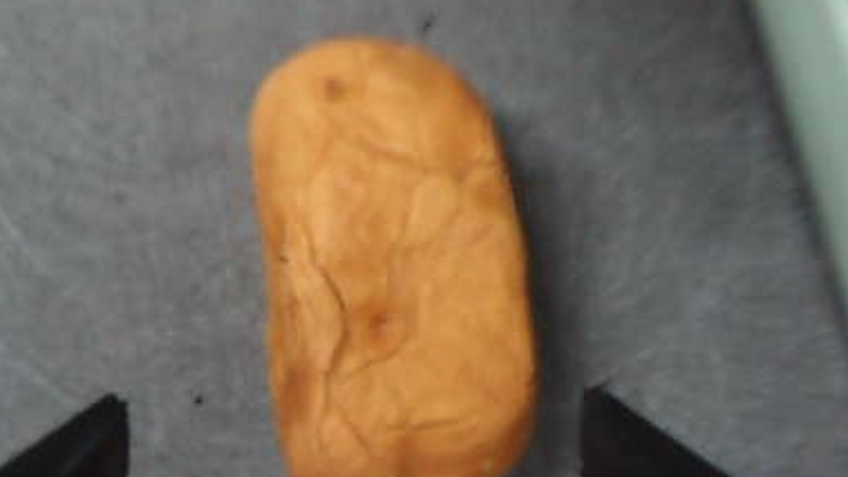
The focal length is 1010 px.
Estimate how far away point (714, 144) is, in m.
0.232
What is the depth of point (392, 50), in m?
0.197
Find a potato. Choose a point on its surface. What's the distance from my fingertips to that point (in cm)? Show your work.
Where the fingertips would meet: at (359, 427), depth ≈ 12.3 cm
Potato: at (394, 285), depth ≈ 17.4 cm
Ahead = object depth - fingertip depth = 17.4 - 12.3 = 5.1 cm
Right of the fingertips ≈ 0.7 cm
Down from the fingertips ≈ -1.2 cm
Distance = √(ahead² + right² + down²) = √(5.1² + 0.7² + (-1.2)²) = 5.3 cm
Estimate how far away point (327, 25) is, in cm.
23.7
